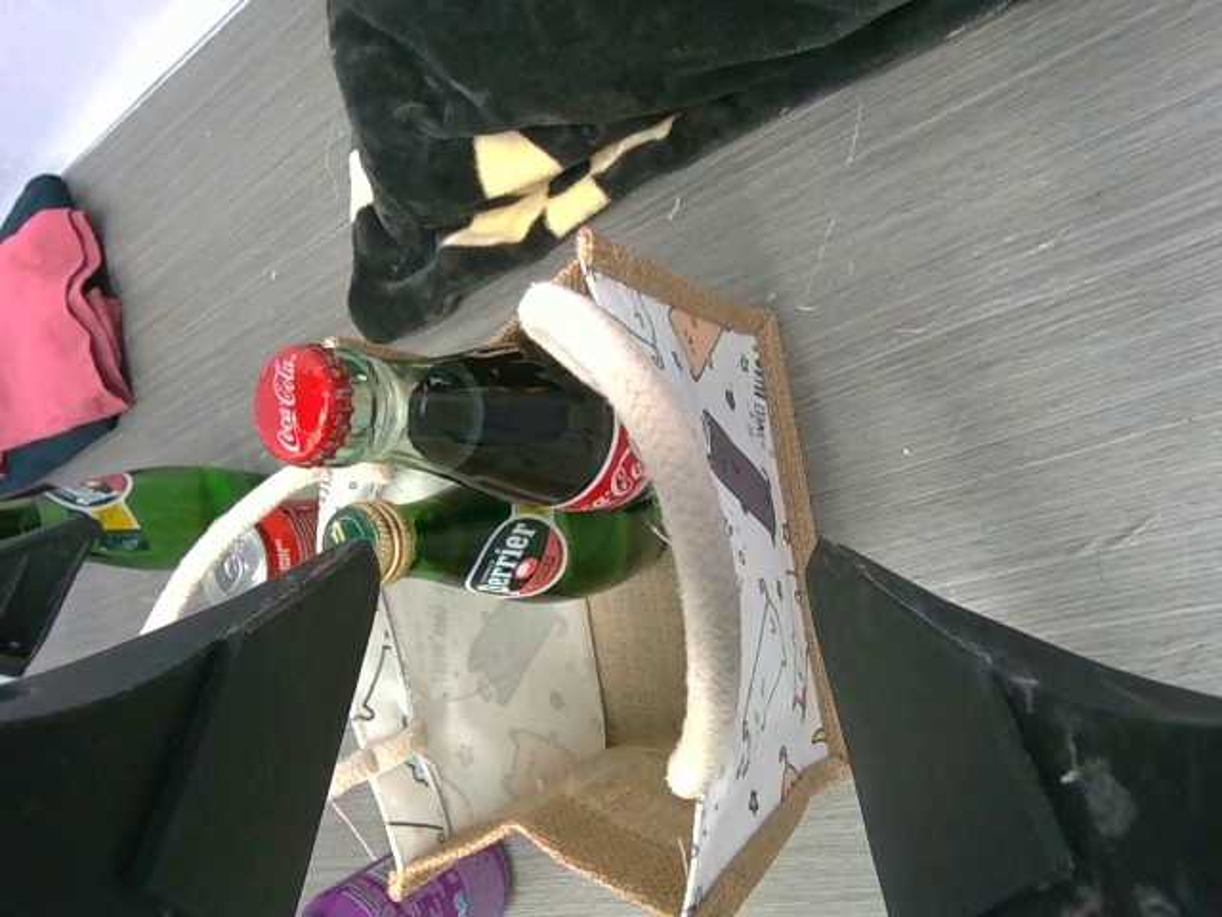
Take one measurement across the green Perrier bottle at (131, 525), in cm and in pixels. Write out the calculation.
True size ≈ 5.7 cm
Opposite edges: (131, 472), (131, 566)
Apparent size = 566 - 472 = 94 px
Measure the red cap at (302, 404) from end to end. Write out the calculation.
True size ≈ 2.6 cm
Opposite edges: (302, 346), (302, 465)
Apparent size = 465 - 346 = 119 px
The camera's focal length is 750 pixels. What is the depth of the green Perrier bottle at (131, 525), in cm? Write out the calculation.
Depth = focal length * true size / apparent size = 750 * 5.7 / 94 = 45.5 cm
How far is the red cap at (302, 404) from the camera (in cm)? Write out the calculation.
Depth = focal length * true size / apparent size = 750 * 2.6 / 119 = 16.4 cm
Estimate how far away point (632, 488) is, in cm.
26.4
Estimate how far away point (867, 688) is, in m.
0.116
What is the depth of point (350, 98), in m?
0.395
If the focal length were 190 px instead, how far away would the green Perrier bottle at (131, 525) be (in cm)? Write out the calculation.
Depth = focal length * true size / apparent size = 190 * 5.7 / 94 = 11.5 cm
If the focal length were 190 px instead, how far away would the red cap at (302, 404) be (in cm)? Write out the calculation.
Depth = focal length * true size / apparent size = 190 * 2.6 / 119 = 4.2 cm
